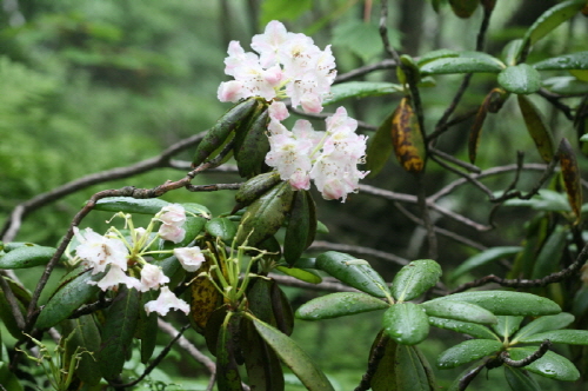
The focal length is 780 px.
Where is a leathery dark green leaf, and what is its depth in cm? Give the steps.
Pixel: (507, 303)
Edge pixels: (431, 300), (560, 309)
Apparent size = √((560 - 431)² + (309 - 300)²) = 129 px
True size ≈ 12.0 cm
Depth = focal length · true size / apparent size = 780 · 12.0 / 129 = 72.6 cm
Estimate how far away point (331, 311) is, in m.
0.69
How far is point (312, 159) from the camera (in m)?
0.77
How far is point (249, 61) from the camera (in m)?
0.78
